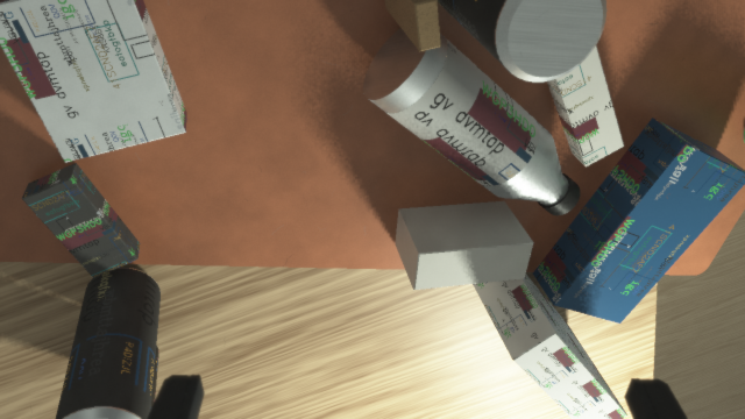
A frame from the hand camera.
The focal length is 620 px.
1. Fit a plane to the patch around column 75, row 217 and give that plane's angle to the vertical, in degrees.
90
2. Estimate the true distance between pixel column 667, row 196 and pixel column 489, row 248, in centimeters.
15.1
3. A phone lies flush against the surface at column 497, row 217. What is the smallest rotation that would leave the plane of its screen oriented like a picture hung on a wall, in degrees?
0
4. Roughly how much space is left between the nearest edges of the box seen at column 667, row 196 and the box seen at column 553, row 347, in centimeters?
0.5
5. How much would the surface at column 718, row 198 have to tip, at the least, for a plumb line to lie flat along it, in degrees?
90
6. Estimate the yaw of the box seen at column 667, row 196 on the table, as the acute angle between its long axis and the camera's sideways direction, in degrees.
62
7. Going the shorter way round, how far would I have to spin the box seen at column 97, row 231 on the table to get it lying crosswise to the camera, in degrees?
70
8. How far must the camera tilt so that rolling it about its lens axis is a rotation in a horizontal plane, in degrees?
37
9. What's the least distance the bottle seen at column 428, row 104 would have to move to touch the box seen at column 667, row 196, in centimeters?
4.7
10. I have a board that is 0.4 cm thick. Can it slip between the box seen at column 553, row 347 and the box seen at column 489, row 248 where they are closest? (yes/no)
yes
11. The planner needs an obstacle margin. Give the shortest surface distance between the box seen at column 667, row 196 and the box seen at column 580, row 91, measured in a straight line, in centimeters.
2.7
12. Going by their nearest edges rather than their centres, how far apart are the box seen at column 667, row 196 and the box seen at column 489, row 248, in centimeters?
5.9
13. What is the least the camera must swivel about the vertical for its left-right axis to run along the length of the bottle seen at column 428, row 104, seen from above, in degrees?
42
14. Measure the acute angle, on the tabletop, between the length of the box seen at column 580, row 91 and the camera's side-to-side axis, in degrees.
63
